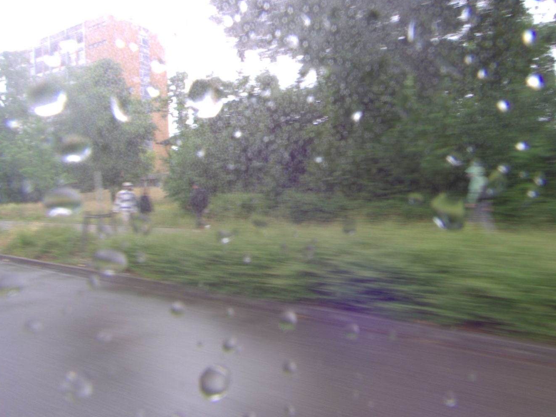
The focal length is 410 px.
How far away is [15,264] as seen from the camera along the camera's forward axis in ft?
36.1

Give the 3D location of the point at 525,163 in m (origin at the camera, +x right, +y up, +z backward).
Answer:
(5.74, 1.00, -9.25)

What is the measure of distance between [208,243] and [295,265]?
5.83 ft

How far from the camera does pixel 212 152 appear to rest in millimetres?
20799

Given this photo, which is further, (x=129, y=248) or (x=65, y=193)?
(x=65, y=193)

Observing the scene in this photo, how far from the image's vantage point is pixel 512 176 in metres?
9.85

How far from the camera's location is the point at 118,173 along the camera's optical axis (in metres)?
33.5

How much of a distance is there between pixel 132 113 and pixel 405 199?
295 inches

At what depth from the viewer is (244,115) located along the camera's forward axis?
90.5 ft

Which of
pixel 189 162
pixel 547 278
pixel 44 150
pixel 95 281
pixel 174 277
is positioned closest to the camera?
pixel 547 278

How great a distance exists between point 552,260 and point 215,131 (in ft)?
67.2

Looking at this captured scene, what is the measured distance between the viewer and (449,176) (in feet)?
35.6

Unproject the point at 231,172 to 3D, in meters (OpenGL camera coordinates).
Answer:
(-2.34, 1.75, -21.01)

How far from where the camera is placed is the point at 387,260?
16.0 ft

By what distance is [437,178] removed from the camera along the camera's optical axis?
10.9 metres

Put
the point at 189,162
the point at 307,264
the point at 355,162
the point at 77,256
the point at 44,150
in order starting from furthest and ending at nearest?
the point at 44,150
the point at 189,162
the point at 355,162
the point at 77,256
the point at 307,264

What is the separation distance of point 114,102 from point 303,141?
16572 millimetres

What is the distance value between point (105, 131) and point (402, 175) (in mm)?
7475

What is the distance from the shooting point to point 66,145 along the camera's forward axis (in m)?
10.1

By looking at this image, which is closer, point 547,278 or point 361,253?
point 547,278

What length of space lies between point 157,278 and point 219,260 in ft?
4.51

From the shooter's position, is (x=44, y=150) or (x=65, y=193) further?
(x=65, y=193)

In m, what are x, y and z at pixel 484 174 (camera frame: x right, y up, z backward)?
(4.69, 0.74, -9.11)
